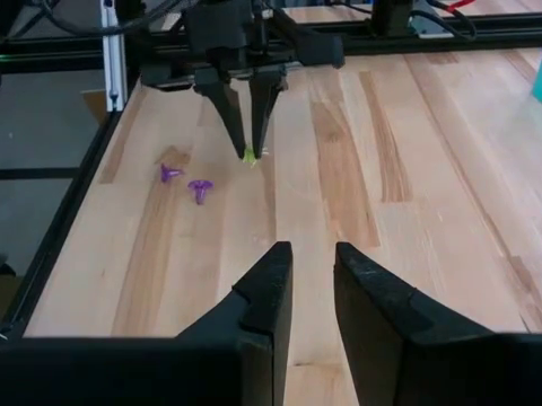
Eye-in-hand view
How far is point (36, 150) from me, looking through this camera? 1.80 m
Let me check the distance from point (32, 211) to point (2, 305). 1.47 m
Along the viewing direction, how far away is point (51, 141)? 1.84 m
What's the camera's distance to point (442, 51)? 0.52 m
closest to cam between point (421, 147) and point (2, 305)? Point (2, 305)
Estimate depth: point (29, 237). 1.43 m
